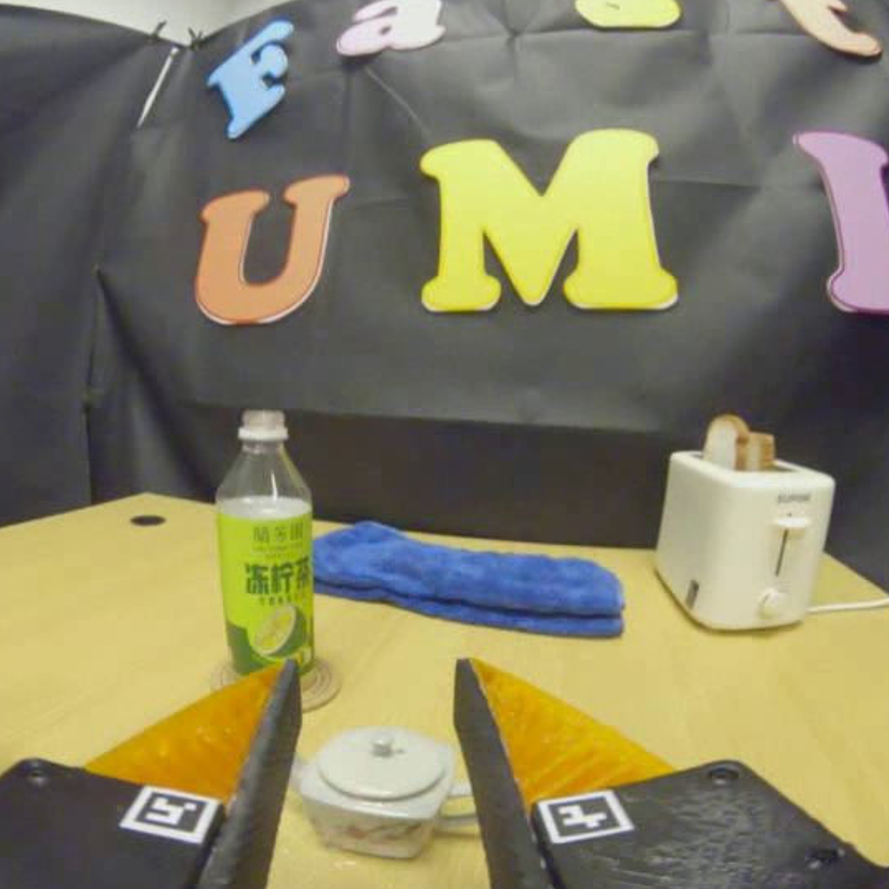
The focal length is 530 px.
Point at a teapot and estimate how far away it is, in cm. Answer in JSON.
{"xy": [382, 785], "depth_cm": 16.5}
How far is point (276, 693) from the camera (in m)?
0.117
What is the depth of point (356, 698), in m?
0.334
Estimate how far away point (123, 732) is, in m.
0.256
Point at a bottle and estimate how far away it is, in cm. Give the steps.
Location: (266, 554)
Endpoints: (217, 544), (312, 541)
Size in pixels = sqrt((312 - 217)**2 + (544 - 541)**2) = 95 px
Actual size ~ 5.8 cm
Depth = focal length * actual size / size in pixels = 530 * 5.8 / 95 = 32.4 cm
